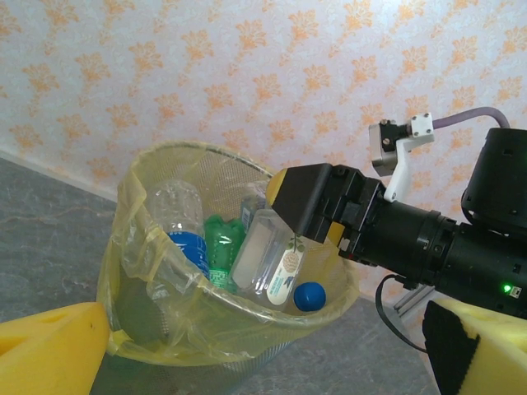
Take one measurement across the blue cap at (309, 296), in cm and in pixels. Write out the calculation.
Real span ≈ 3.3 cm
Edges: (293, 296), (325, 296)
Span in pixels = 325 - 293 = 32 px
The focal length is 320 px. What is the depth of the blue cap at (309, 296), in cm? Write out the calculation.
Distance from the camera = focal length × real span / span in pixels = 320 × 3.3 / 32 = 33.0 cm
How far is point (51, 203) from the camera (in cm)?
57.5
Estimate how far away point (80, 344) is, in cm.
8.4
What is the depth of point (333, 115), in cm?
65.4
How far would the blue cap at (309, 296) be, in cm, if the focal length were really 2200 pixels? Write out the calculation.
Distance from the camera = focal length × real span / span in pixels = 2200 × 3.3 / 32 = 226.9 cm
